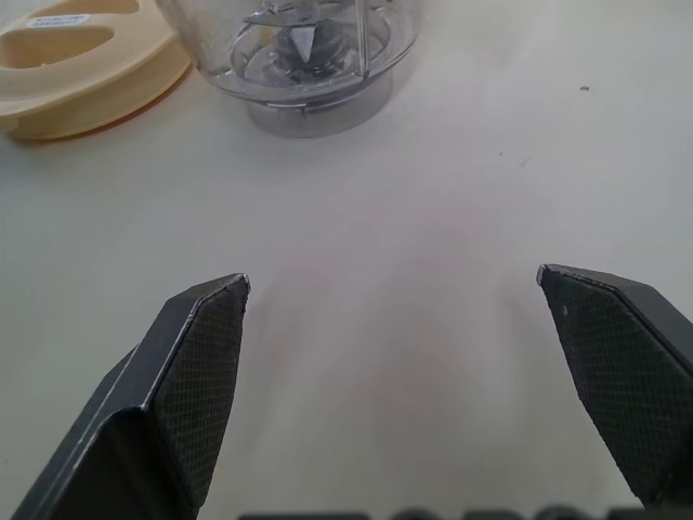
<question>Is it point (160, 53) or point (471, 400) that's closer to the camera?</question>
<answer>point (471, 400)</answer>
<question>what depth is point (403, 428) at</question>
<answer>103 mm</answer>
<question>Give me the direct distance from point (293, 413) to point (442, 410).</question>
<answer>36 mm</answer>
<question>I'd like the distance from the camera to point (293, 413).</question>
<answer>104 mm</answer>
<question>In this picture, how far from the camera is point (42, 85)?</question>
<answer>196 mm</answer>
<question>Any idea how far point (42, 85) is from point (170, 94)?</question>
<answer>58 mm</answer>
